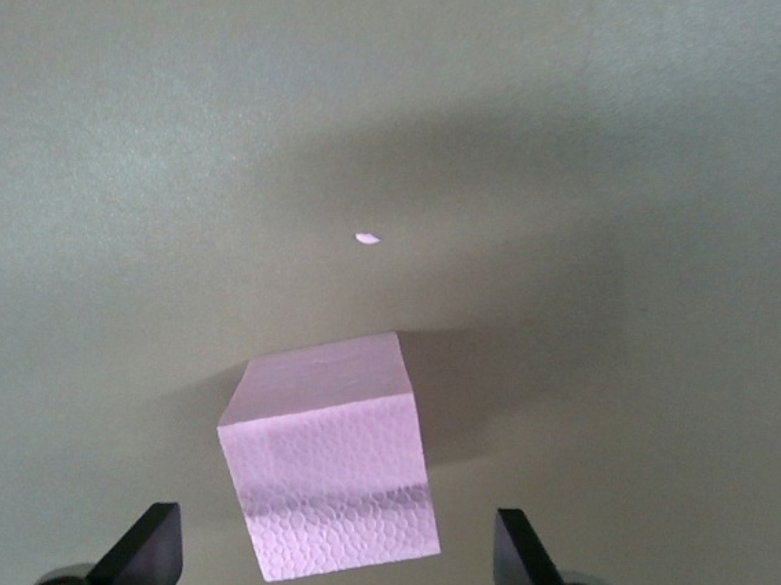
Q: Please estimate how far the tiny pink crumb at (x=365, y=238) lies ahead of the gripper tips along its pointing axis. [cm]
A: 4.9 cm
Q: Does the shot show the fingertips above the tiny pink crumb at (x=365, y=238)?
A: no
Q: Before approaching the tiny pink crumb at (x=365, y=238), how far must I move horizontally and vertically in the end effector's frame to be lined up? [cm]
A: right by 0.8 cm and up by 9.5 cm
